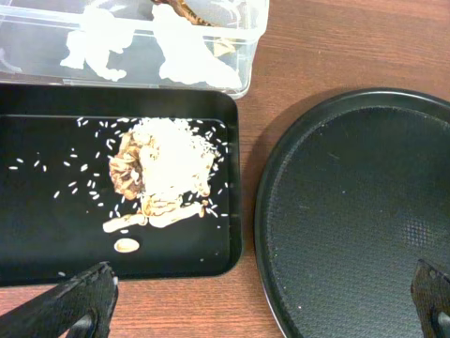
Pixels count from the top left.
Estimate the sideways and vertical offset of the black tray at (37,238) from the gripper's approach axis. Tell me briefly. Move 0.207 m left and 0.104 m down.
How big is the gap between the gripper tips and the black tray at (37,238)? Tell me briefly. It measures 0.274 m.
